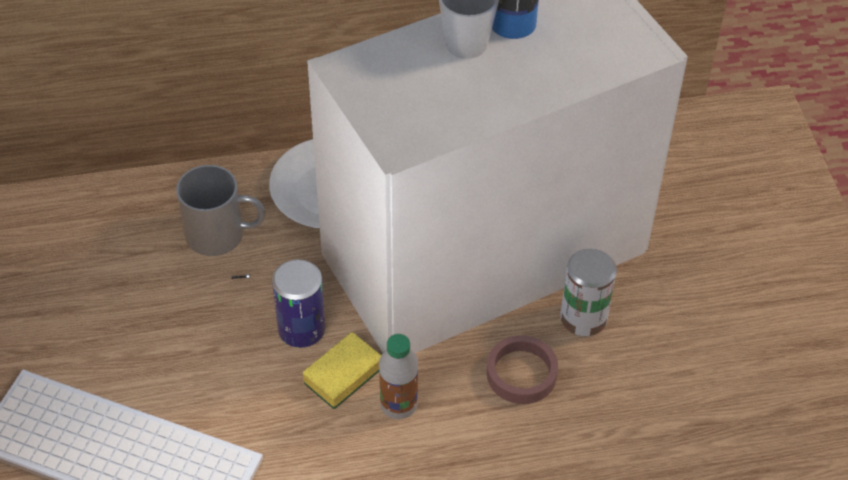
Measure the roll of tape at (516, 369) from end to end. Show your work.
True span ≈ 9.4 cm
Edges: (487, 369), (557, 369)
Span in the image = 557 - 487 = 70 px
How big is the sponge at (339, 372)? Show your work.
True span ≈ 9.9 cm
Edges: (315, 393), (370, 346)
Span in the image = √((370 - 315)² + (393 - 346)²) = 72 px
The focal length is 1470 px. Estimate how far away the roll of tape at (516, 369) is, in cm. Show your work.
Depth = focal length · true span / span in the image = 1470 · 9.4 / 70 = 197.4 cm
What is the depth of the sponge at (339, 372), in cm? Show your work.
Depth = focal length · true span / span in the image = 1470 · 9.9 / 72 = 202.1 cm
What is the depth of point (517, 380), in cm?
200.3
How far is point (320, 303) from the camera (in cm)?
198.0
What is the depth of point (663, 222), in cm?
217.8
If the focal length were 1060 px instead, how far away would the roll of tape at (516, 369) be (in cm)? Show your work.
Depth = focal length · true span / span in the image = 1060 · 9.4 / 70 = 142.3 cm
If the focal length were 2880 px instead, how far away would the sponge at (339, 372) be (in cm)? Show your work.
Depth = focal length · true span / span in the image = 2880 · 9.9 / 72 = 396.0 cm
